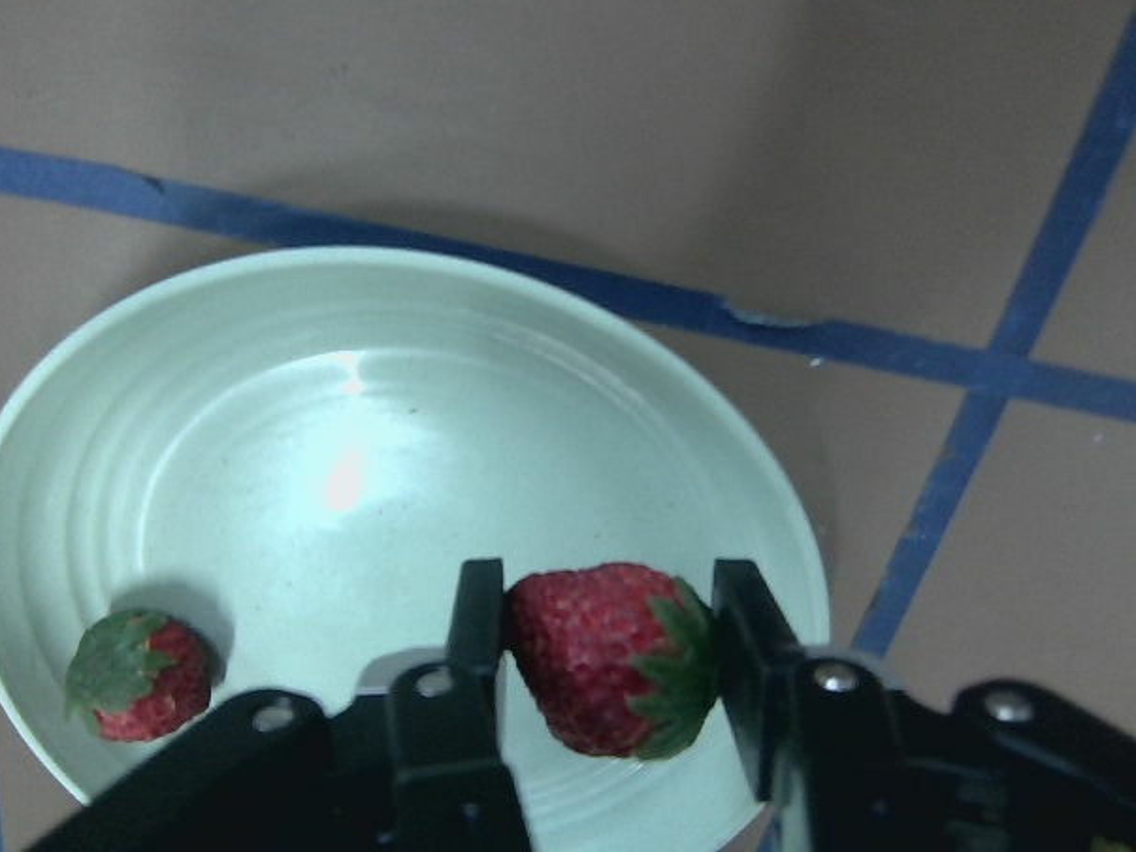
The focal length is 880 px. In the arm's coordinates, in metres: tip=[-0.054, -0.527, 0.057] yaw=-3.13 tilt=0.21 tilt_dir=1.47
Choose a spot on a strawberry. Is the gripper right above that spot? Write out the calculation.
Strawberry: at (611, 660)
Going straight down, the gripper lands at: (611, 610)
Error right in the picture ~ -0.001 m
Error up in the picture ~ 0.010 m (measured parallel to the ground, though from here the point appears below the landing spot)
Picture right, in the arm's axes = (cos(yaw), sin(yaw)) = (cos(-3.13), sin(-3.13)) = (-1.000, -0.012)
Picture up, in the arm's axes = (-sin(yaw), cos(yaw)) = (0.012, -1.000)
Move = error right * picture right + error up * picture up = -0.001 * (-1.000, -0.012) + 0.010 * (0.012, -1.000) = (0.001, -0.010) m
New position = tip + move = (-0.054, -0.527) + (0.001, -0.010) = (-0.053, -0.537) m
Length of the move = sqrt(0.001**2 + (-0.010)**2) = 0.010 m
Lined up (within 0.02 m)? 0.010 < 0.02, so yes
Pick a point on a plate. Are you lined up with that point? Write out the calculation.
Plate: at (402, 496)
Going straight down, the gripper lands at: (611, 610)
Error right in the picture ~ -0.049 m
Error up in the picture ~ -0.004 m
Picture right, in the arm's axes = (cos(yaw), sin(yaw)) = (cos(-3.13), sin(-3.13)) = (-1.000, -0.012)
Picture up, in the arm's axes = (-sin(yaw), cos(yaw)) = (0.012, -1.000)
Move = error right * picture right + error up * picture up = -0.049 * (-1.000, -0.012) + (-0.004) * (0.012, -1.000) = (0.049, 0.005) m
New position = tip + move = (-0.054, -0.527) + (0.049, 0.005) = (-0.005, -0.522) m
Length of the move = sqrt(0.049**2 + 0.005**2) = 0.049 m
Lined up (within 0.02 m)? 0.049 >= 0.02, so no
